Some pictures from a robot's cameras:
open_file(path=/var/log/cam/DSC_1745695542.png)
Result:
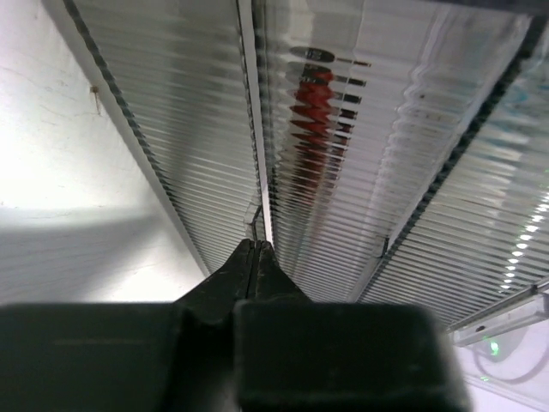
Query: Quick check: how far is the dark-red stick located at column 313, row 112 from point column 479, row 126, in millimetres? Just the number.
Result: 40
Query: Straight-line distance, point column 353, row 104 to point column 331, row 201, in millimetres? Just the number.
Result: 45
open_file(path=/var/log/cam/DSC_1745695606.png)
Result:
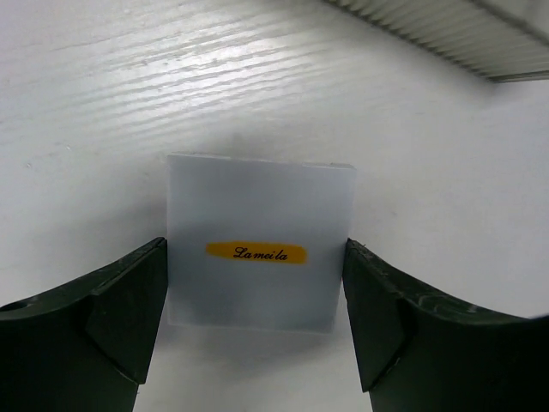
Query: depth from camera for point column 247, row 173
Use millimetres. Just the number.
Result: 135
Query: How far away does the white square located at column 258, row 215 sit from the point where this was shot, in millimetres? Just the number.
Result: 138
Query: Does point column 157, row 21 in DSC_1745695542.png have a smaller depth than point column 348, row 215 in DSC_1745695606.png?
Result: yes
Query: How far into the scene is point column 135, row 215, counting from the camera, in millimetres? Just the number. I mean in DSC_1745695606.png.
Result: 155
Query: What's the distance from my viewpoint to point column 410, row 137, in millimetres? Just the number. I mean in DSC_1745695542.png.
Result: 88
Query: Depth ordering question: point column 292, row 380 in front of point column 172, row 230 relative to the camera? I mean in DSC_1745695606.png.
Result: no
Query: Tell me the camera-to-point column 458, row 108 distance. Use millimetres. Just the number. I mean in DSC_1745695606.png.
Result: 166
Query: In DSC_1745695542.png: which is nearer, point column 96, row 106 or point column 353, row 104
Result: point column 353, row 104
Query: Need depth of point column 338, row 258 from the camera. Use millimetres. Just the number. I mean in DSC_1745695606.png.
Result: 145
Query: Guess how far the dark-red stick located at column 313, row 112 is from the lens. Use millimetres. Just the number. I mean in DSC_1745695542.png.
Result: 91
